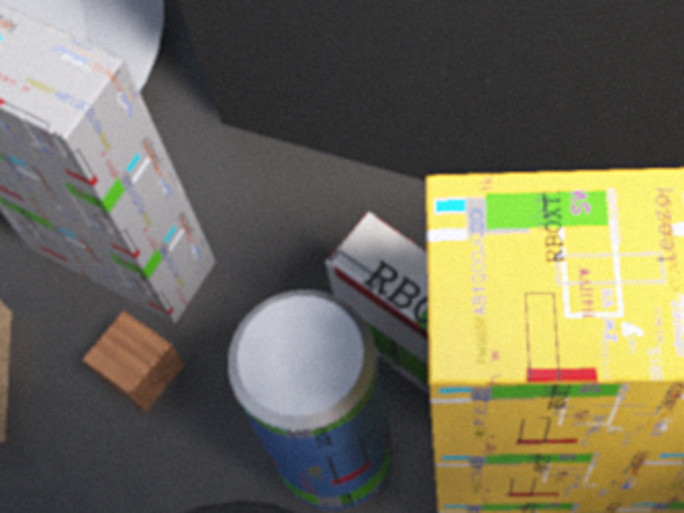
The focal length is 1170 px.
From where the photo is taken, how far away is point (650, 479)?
39.3 centimetres

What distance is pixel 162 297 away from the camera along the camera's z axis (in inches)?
21.41

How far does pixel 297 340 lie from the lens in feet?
1.373

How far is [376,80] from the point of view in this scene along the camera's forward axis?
1.712ft

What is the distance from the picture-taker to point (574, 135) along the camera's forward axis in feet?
1.654
